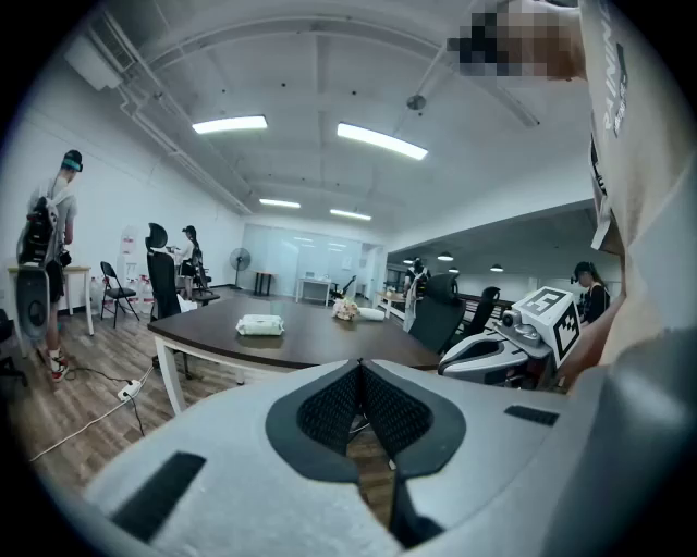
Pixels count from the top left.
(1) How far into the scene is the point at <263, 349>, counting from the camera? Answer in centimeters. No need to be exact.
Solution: 50
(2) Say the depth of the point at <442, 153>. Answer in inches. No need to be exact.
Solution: 102
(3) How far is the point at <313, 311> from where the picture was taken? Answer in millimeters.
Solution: 1146
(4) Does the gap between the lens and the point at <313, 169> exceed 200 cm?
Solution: Yes
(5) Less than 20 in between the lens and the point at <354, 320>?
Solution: No
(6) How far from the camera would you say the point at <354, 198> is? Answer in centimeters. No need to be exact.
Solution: 518
